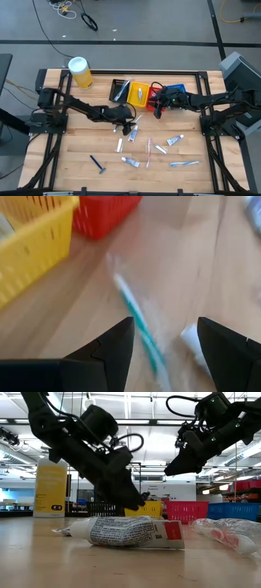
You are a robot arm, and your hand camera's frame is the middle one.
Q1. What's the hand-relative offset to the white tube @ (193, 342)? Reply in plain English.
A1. Move 2.4cm to the right, 2.9cm down and 2.4cm forward.

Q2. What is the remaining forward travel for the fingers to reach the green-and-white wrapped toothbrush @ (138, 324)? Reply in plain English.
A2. About 3.0cm, forward only.

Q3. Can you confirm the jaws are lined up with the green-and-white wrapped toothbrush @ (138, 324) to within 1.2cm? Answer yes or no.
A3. No

